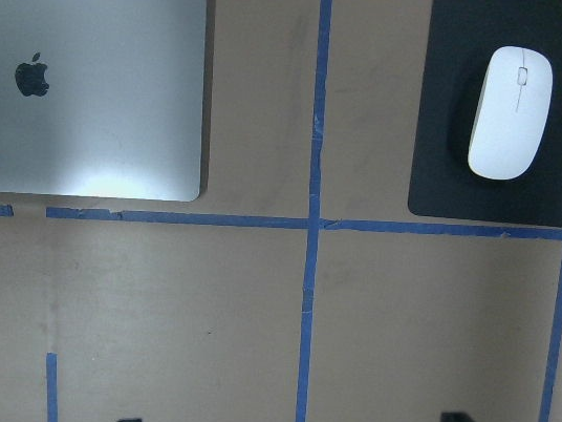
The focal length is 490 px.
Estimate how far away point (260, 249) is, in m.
0.458
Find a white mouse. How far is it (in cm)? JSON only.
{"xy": [510, 111], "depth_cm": 41.2}
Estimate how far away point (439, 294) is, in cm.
46.1
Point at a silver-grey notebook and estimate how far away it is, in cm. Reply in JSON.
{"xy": [62, 105], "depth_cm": 43.5}
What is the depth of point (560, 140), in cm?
43.7
